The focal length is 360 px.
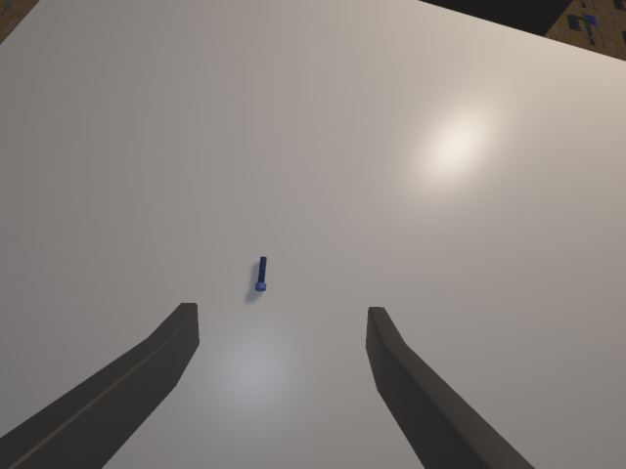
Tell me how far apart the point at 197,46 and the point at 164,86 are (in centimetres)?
4.7

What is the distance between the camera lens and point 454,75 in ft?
1.012

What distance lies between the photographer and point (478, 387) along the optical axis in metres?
0.201

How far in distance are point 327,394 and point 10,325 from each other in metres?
0.162

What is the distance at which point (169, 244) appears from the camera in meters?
0.207

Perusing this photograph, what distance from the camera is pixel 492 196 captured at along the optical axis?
26.0 cm

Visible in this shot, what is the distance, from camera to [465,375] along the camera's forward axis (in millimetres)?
203

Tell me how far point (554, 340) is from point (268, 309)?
0.176m

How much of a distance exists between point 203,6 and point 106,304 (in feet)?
0.819

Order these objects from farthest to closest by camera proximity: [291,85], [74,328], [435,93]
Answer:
[435,93] → [291,85] → [74,328]

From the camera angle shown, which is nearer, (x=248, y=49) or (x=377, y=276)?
(x=377, y=276)

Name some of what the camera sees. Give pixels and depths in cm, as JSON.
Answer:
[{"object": "bolt", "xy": [261, 275], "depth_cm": 20.4}]

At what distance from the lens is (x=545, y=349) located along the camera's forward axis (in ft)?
0.712

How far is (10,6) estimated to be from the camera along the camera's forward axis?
137.1 centimetres

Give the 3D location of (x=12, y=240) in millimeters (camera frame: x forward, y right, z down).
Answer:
(195, -163, 3)

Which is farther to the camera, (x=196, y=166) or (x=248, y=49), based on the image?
(x=248, y=49)

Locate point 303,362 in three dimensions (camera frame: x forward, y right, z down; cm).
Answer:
(19.2, -0.5, 6.9)

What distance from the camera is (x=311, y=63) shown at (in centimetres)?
28.7
